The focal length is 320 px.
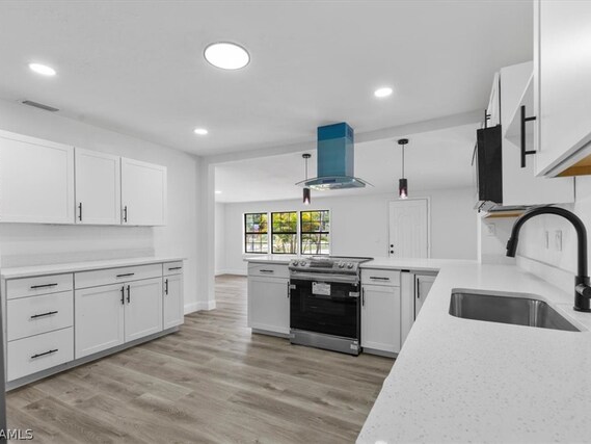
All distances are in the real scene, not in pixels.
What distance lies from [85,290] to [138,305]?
23.1 inches

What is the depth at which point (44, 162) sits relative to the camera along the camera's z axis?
2791 mm

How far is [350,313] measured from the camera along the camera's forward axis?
3.10m

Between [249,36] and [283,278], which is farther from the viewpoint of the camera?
[283,278]

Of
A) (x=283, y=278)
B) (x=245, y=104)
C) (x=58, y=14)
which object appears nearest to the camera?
(x=58, y=14)

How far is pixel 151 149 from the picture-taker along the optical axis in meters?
4.12

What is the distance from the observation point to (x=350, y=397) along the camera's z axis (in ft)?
7.44

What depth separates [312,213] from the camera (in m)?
9.30

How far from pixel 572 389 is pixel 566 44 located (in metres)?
0.68

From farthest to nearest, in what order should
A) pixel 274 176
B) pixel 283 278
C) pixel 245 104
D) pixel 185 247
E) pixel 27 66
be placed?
pixel 274 176
pixel 185 247
pixel 283 278
pixel 245 104
pixel 27 66

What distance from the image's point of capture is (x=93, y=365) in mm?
2805

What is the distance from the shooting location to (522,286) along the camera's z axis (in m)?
1.75

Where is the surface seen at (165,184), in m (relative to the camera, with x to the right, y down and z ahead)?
(-1.64, -0.47, 3.98)

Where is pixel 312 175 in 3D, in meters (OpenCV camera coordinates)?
(0.30, -0.87, 5.89)

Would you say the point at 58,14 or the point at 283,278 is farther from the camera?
the point at 283,278

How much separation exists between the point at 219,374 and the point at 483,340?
229 centimetres

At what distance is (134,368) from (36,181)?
6.05 ft

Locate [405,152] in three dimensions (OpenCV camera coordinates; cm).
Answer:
(156, -99, 450)

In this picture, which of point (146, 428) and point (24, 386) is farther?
point (24, 386)

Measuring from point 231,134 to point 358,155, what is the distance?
1.91 m

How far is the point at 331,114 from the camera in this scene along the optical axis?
126 inches

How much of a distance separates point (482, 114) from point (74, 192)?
3998 mm

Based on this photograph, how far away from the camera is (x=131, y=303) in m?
3.21
